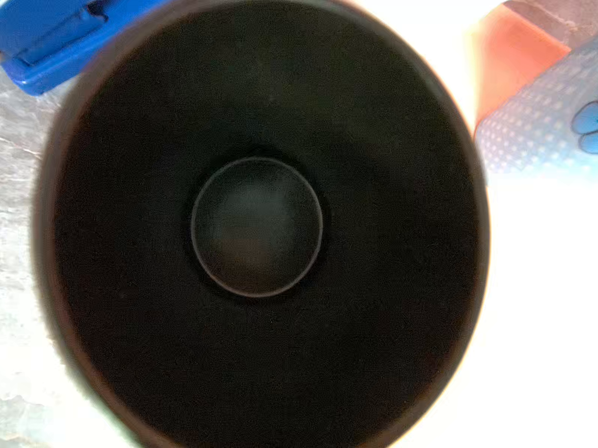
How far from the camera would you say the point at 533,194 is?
0.481 ft

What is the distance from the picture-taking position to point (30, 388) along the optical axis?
0.382 ft

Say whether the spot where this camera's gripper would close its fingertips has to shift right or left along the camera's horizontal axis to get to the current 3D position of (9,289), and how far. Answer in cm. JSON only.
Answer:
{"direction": "left", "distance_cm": 13.5}

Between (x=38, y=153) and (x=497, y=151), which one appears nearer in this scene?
(x=38, y=153)

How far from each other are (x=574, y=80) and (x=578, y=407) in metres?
0.200

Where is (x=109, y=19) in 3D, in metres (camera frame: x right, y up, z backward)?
(-0.092, 0.093, -0.115)

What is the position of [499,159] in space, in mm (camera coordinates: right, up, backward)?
(114, 35, -154)

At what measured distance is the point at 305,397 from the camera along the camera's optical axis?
71mm

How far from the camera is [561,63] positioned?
0.409 feet

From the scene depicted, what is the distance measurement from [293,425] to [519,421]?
19.8cm

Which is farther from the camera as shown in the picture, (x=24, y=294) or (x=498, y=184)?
(x=498, y=184)

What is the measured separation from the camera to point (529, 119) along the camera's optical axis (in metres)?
0.133

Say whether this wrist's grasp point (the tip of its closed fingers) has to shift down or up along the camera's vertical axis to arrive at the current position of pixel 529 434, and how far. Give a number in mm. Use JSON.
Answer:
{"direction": "down", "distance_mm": 78}

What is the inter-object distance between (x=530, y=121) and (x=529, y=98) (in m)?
0.012

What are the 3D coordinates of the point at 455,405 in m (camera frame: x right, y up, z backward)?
(0.097, -0.105, -0.166)

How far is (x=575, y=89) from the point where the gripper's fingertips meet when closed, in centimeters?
16.0

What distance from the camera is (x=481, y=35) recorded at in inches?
6.79

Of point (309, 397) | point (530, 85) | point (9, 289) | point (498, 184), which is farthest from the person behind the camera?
point (498, 184)

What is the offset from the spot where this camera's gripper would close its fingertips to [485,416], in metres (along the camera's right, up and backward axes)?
(0.125, -0.064, -0.077)

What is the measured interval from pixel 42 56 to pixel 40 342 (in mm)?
129

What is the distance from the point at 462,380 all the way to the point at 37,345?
0.788ft

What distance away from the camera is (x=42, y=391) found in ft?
0.385

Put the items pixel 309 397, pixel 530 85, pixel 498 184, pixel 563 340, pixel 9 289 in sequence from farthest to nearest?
pixel 563 340
pixel 498 184
pixel 530 85
pixel 9 289
pixel 309 397

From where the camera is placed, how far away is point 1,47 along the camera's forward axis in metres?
0.095

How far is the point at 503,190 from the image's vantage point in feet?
0.526

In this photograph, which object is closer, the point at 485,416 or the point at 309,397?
the point at 309,397
